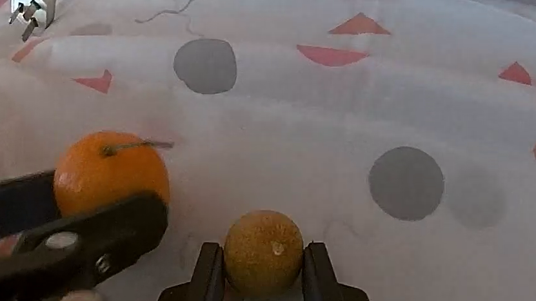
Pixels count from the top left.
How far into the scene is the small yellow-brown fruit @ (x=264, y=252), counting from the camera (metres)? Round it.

The camera is 0.11 metres from the small yellow-brown fruit @ (x=264, y=252).

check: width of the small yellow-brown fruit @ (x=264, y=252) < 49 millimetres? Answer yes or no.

Yes

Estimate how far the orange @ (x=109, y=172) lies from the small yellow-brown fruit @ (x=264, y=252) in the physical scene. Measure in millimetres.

Looks like 54 millimetres.

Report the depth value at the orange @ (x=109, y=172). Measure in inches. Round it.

5 inches, roughly.

